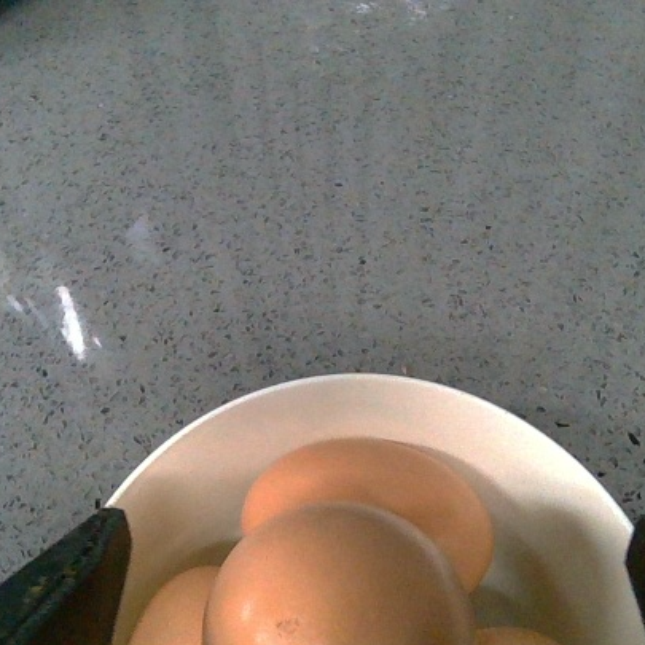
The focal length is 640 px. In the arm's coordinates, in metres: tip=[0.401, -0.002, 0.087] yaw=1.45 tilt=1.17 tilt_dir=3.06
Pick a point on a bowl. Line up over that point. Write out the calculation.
Bowl: at (543, 507)
Where the gripper would land: (367, 532)
Gap right in the picture ≈ 0.038 m
Gap up in the picture ≈ 0.020 m
Picture right, in the arm's axes = (cos(yaw), sin(yaw)) = (cos(1.45), sin(1.45)) = (0.121, 0.993)
Picture up, in the arm's axes = (-sin(yaw), cos(yaw)) = (-0.993, 0.121)
Move = gap right × picture right + gap up × picture up = 0.038 × (0.121, 0.993) + 0.020 × (-0.993, 0.121) = (-0.015, 0.040) m
New position = tip + move = (0.401, -0.002) + (-0.015, 0.040) = (0.386, 0.038) m
Length of the move = √((-0.015)² + 0.040²) = 0.043 m
Lined up already (within 0.02 m)? 0.043 ≥ 0.02, so no
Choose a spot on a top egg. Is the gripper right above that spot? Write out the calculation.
Top egg: at (336, 639)
Where the gripper would land: (367, 532)
Gap right in the picture ≈ -0.004 m
Gap up in the picture ≈ -0.019 m
Picture right, in the arm's axes = (cos(yaw), sin(yaw)) = (cos(1.45), sin(1.45)) = (0.121, 0.993)
Picture up, in the arm's axes = (-sin(yaw), cos(yaw)) = (-0.993, 0.121)
Move = gap right × picture right + gap up × picture up = -0.004 × (0.121, 0.993) + (-0.019) × (-0.993, 0.121) = (0.018, -0.006) m
New position = tip + move = (0.401, -0.002) + (0.018, -0.006) = (0.419, -0.008) m
Length of the move = √(0.018² + (-0.006)²) = 0.019 m
Lined up (within 0.02 m)? 0.019 < 0.02, so yes
